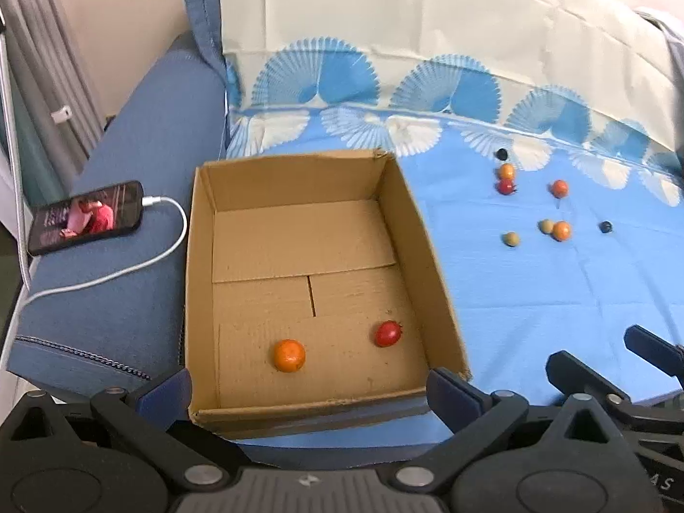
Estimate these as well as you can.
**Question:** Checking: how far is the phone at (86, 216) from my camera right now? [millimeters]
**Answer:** 365 millimeters from the camera.

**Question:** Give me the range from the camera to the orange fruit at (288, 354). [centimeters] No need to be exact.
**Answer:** The orange fruit at (288, 354) sits about 41 centimeters away.

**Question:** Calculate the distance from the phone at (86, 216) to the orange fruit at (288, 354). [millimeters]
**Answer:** About 295 millimeters, straight-line.

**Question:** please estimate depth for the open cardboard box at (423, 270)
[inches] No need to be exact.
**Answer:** Around 17 inches.

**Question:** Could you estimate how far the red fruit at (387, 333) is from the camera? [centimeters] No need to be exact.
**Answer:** Estimated at 43 centimeters.

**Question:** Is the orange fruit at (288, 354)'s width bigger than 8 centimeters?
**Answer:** no

